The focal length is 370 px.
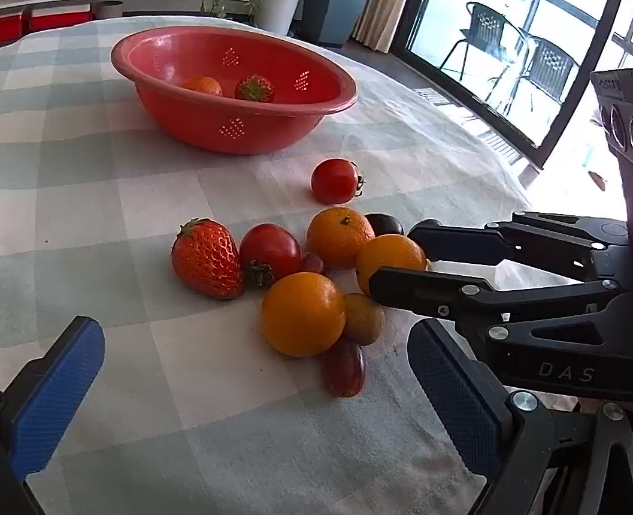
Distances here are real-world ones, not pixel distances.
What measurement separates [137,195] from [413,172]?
24.8cm

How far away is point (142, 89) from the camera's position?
0.223m

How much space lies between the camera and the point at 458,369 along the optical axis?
8.8cm

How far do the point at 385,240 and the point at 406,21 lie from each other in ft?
9.984

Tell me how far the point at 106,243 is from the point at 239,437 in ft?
0.420

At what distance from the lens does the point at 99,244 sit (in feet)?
0.597

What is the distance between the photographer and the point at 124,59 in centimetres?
22.0

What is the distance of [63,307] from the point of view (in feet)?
0.492

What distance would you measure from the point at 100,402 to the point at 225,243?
0.098m

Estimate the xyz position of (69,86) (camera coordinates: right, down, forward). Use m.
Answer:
(-0.241, -0.167, 0.278)

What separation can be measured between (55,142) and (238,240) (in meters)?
0.168

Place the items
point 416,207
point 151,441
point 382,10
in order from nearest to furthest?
point 151,441 → point 416,207 → point 382,10

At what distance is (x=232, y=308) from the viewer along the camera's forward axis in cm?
18.7

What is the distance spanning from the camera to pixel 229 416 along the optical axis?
149 millimetres

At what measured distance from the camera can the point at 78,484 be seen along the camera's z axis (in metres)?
0.104

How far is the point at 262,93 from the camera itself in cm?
31.3

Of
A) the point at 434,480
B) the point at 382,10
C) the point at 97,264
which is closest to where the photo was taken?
the point at 434,480

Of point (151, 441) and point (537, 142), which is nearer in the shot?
point (151, 441)

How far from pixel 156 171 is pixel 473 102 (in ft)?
8.523

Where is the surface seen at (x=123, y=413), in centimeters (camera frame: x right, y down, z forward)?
(-7.8, 6.9, 13.2)

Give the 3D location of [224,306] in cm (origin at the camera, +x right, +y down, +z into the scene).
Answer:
(-4.7, 2.6, 18.6)

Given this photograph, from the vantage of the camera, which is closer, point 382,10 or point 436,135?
point 436,135

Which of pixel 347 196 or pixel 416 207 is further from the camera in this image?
pixel 416 207
